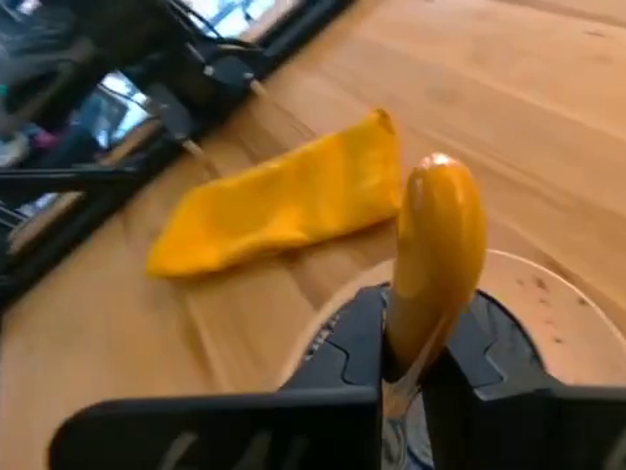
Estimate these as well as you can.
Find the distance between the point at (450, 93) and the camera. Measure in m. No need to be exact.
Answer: Roughly 0.35 m.
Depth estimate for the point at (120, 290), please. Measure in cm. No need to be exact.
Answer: About 44 cm from the camera.
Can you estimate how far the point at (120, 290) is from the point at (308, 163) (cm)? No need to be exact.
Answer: It comes to 23 cm.
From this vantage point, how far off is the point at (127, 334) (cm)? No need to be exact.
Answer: The depth is 40 cm.
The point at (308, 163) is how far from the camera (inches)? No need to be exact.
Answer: Close to 15 in.
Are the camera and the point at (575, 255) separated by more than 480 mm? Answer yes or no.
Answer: No.
